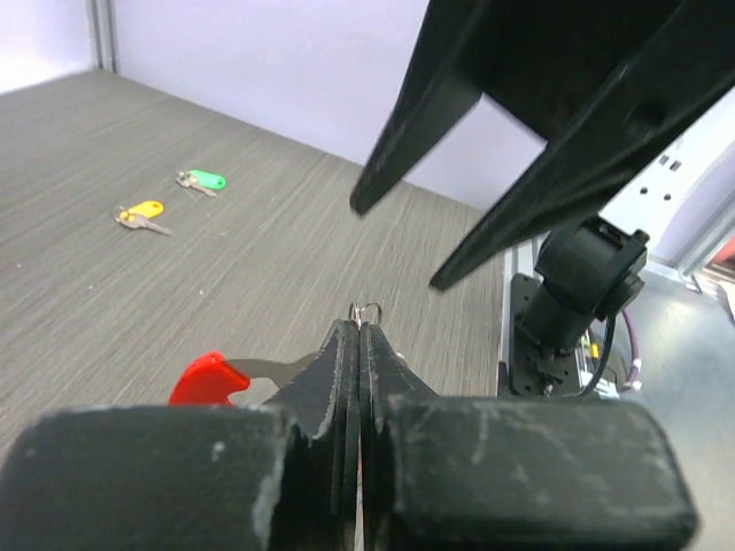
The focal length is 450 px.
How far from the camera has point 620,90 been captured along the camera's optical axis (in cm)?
11.8

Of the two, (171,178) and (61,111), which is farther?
(61,111)

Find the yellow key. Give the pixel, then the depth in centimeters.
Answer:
(144, 214), 47.6 centimeters

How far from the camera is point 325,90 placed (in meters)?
0.69

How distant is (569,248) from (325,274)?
0.24m

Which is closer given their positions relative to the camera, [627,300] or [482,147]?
[627,300]

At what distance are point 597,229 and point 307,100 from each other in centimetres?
49.4

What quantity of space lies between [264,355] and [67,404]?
14.2 cm

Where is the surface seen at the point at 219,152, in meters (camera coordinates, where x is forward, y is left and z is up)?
(0.620, 0.205, 0.174)

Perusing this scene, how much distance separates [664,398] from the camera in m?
0.47

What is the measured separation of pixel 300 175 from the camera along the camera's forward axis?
631 millimetres

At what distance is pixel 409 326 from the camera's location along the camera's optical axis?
45.4 cm

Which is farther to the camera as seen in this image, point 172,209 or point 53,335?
point 172,209

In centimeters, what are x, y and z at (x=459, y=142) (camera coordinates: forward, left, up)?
(68.3, -13.9, 20.5)

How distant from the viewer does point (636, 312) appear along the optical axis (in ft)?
1.91

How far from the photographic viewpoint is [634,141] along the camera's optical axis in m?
0.12

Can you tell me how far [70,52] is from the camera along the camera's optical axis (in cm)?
69.8

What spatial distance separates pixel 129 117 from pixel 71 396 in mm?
463
